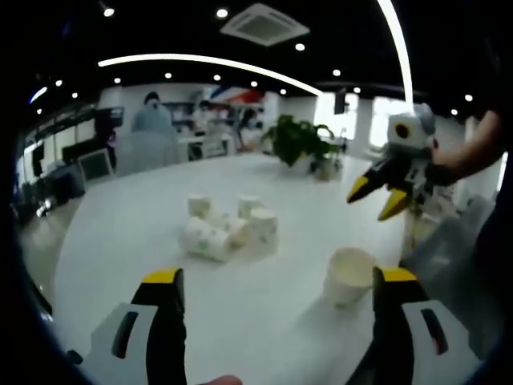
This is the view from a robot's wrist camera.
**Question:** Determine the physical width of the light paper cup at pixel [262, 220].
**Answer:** Maybe 49 mm.

